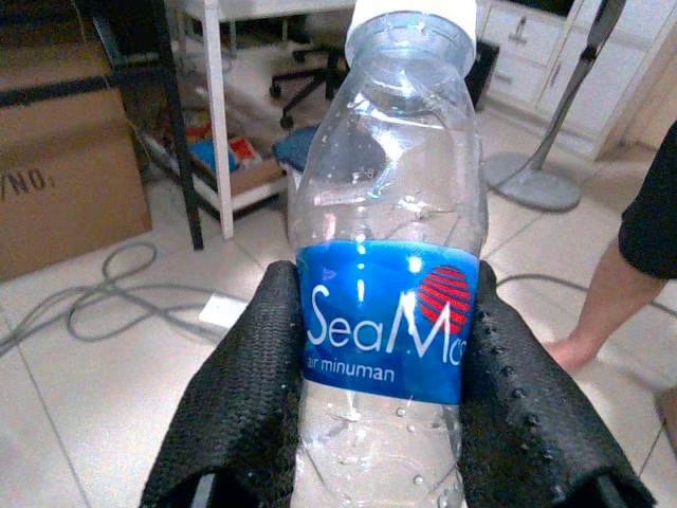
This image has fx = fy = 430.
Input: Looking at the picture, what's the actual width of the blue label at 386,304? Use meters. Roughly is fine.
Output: The blue label at 386,304: about 0.03 meters.
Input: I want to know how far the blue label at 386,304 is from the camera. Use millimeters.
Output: About 68 millimeters.
